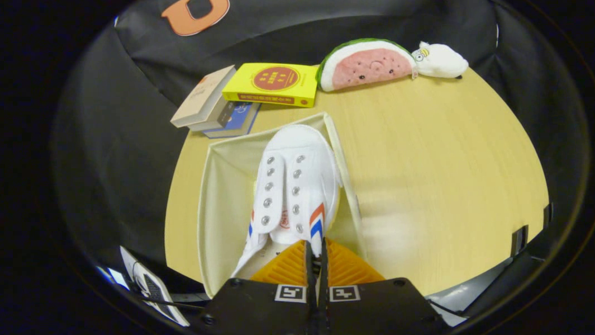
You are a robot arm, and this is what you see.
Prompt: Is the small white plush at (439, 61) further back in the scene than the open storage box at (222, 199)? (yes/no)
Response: Yes.

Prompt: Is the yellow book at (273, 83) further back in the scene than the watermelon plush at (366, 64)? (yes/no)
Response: Yes.

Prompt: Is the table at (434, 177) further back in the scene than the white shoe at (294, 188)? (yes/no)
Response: Yes.

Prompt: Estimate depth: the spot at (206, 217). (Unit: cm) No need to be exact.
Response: It's 21 centimetres away.

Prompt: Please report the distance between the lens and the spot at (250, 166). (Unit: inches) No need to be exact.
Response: Somewhere near 12 inches.

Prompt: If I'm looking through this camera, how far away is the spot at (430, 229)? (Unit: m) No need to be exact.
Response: It's about 0.23 metres away.

